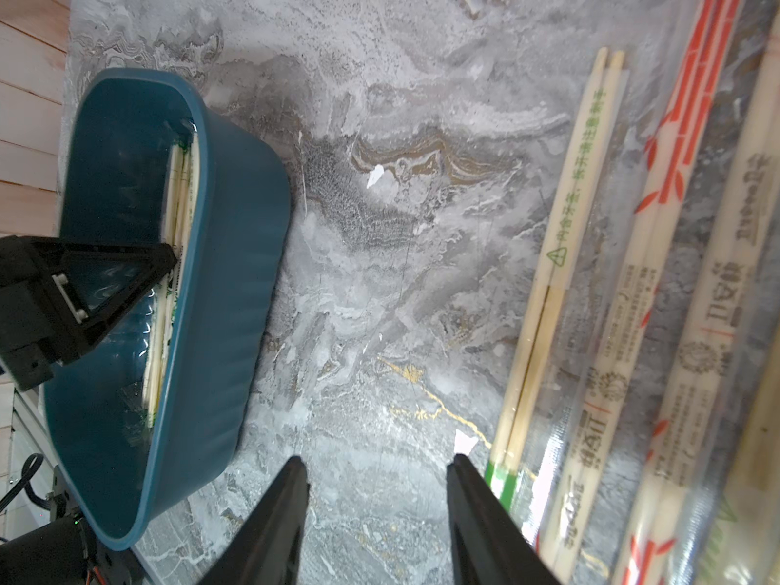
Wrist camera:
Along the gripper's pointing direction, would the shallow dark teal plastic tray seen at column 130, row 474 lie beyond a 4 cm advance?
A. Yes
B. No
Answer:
A
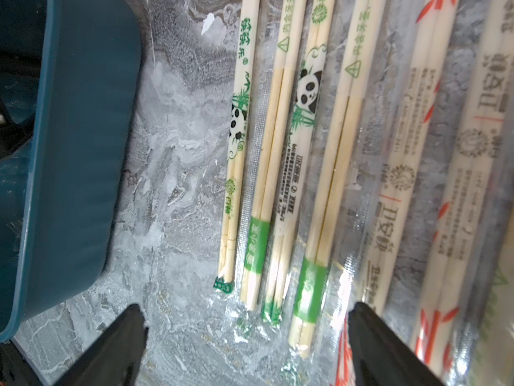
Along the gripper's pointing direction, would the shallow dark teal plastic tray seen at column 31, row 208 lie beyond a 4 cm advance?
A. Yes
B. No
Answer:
A
